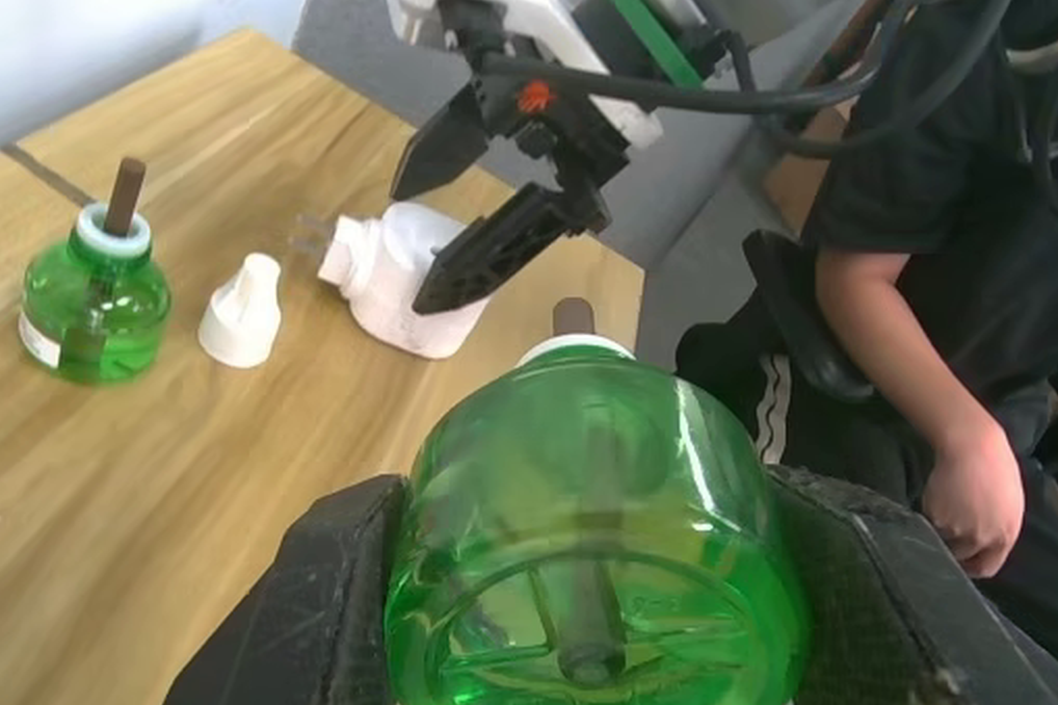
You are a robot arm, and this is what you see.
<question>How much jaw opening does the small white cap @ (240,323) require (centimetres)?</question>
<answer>approximately 2.5 cm</answer>
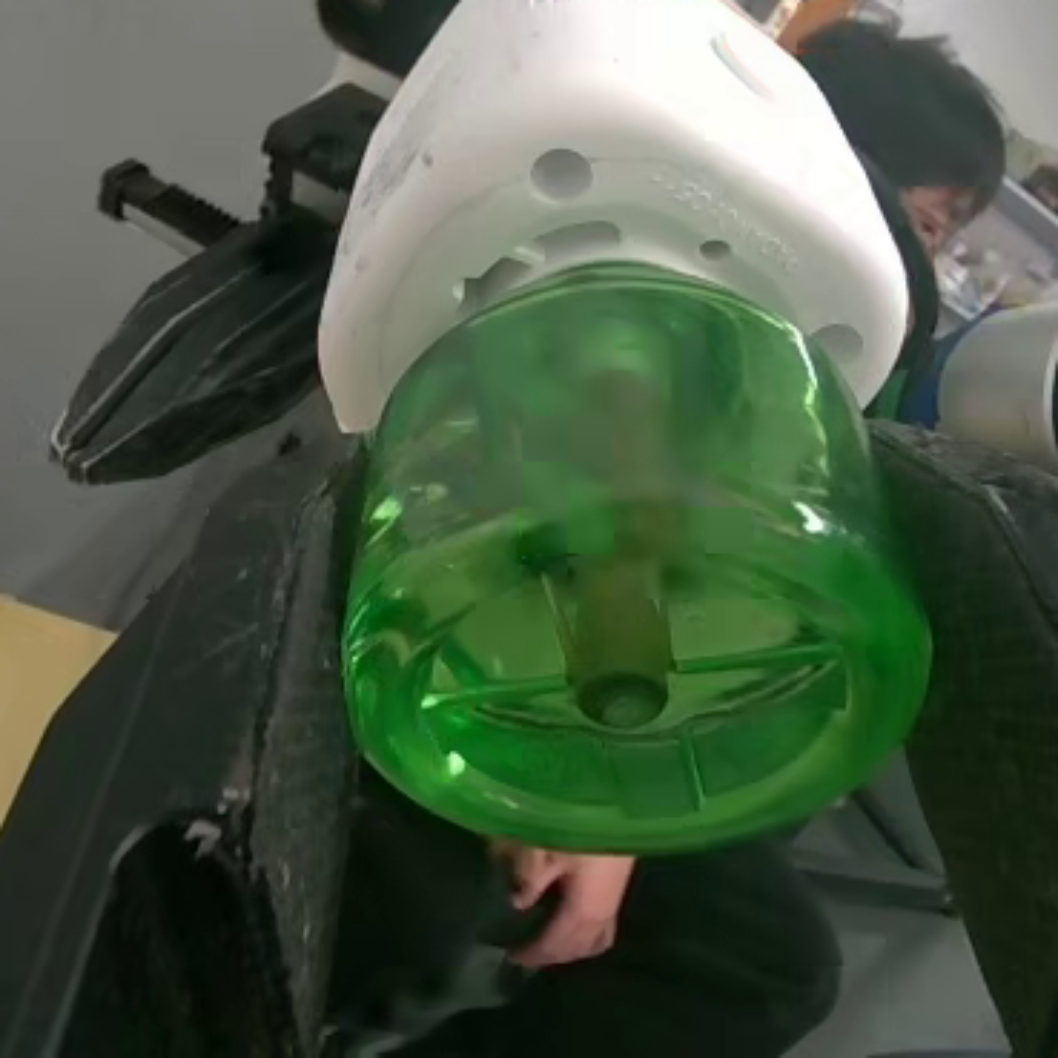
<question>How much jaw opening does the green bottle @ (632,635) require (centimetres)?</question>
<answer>approximately 4.0 cm</answer>
